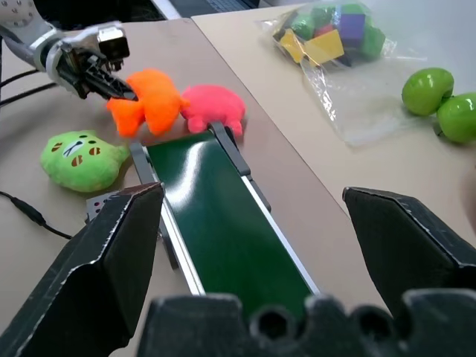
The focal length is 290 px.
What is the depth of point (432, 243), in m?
0.061
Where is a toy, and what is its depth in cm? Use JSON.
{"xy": [152, 100], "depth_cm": 36.9}
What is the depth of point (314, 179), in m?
0.403
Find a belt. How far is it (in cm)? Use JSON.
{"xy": [216, 224], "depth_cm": 28.6}
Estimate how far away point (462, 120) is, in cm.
43.9
